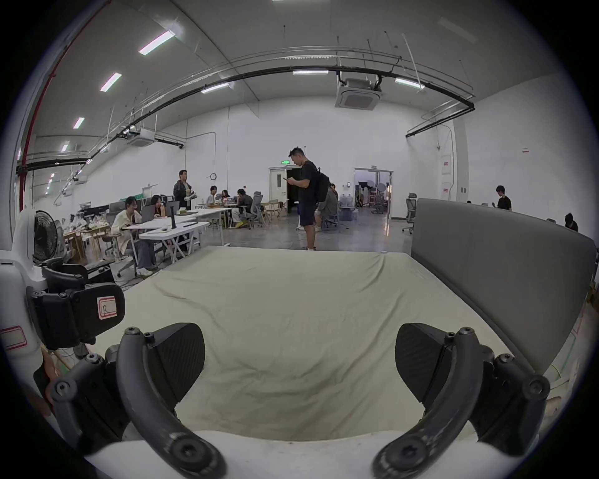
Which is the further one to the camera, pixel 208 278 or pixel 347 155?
pixel 347 155

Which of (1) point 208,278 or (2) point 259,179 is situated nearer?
(1) point 208,278

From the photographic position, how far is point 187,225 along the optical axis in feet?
4.878

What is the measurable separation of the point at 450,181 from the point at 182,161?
487.75 inches

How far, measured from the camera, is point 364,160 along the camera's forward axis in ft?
21.120

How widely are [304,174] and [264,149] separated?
5447mm

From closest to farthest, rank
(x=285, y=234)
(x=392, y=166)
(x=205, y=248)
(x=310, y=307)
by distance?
(x=310, y=307) → (x=205, y=248) → (x=285, y=234) → (x=392, y=166)

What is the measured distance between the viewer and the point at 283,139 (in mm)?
6535

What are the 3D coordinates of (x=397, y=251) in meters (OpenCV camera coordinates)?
(1.914, 0.225, 3.121)

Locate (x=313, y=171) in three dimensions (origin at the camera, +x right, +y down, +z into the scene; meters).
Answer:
(0.189, -0.946, 2.338)

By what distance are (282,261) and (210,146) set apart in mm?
8157

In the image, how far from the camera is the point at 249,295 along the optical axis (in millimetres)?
859

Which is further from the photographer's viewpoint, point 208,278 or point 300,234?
point 300,234

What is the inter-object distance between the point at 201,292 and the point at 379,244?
3.555 metres

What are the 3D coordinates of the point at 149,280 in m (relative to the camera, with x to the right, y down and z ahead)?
(-1.017, 0.275, 0.900)

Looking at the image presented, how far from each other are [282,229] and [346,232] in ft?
5.754

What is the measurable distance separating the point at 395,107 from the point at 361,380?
29.202 feet

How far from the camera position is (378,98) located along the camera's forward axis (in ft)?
9.569

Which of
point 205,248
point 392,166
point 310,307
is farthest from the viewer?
point 392,166

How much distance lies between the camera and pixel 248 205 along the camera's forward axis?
4.802 meters

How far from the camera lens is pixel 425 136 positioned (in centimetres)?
565.3

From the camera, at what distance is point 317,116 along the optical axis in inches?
241.14

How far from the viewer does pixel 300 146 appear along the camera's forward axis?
21.511 ft
